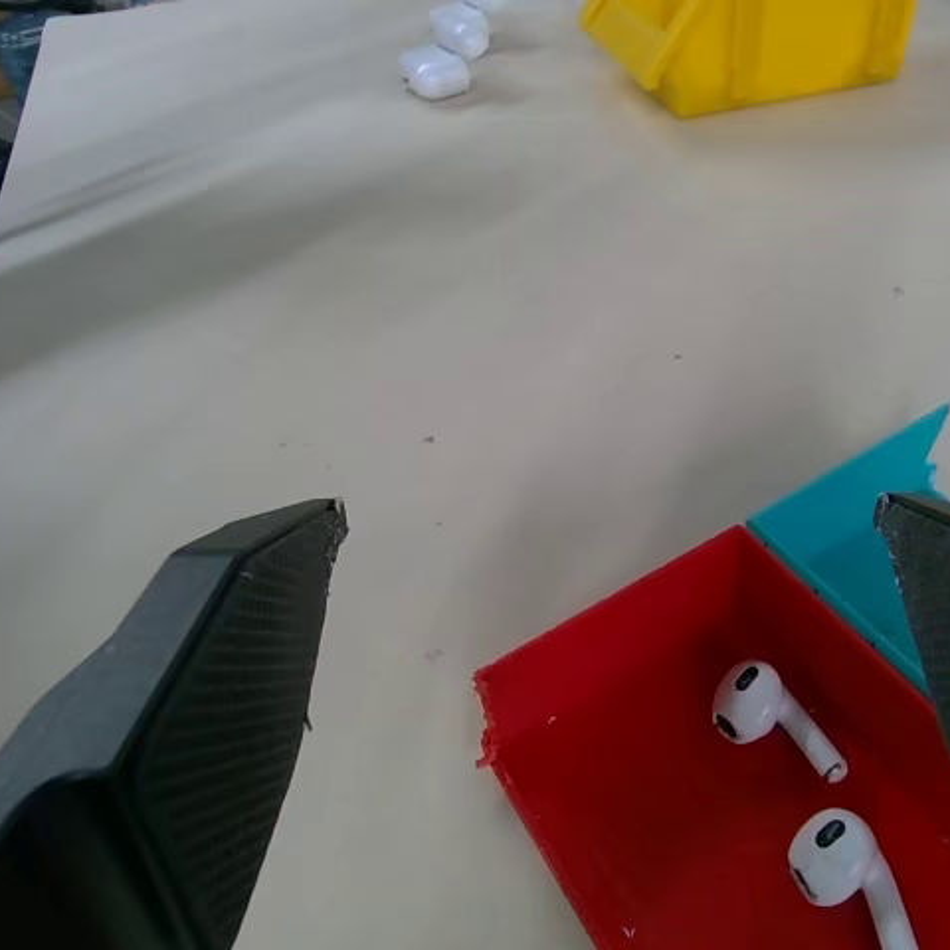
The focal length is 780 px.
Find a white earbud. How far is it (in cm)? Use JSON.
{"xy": [836, 859], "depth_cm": 14.0}
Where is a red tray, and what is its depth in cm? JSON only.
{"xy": [664, 822], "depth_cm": 15.6}
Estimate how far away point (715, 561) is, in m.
0.173
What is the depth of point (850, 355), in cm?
26.5
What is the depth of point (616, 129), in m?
0.425
